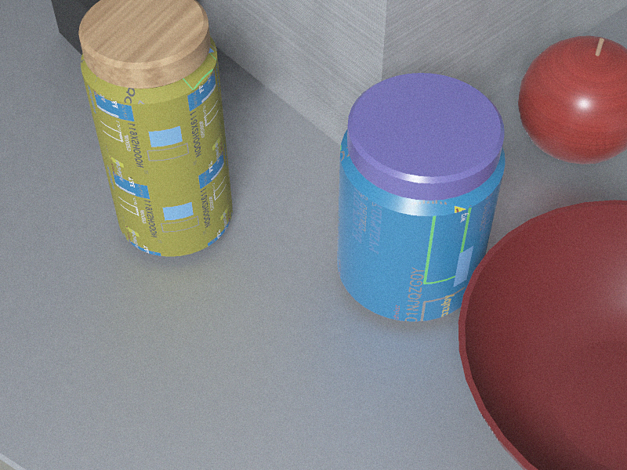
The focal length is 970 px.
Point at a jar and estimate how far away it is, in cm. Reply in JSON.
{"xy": [417, 193], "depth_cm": 42.0}
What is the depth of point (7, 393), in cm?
47.1
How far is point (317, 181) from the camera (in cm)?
55.9
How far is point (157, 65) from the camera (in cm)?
42.0
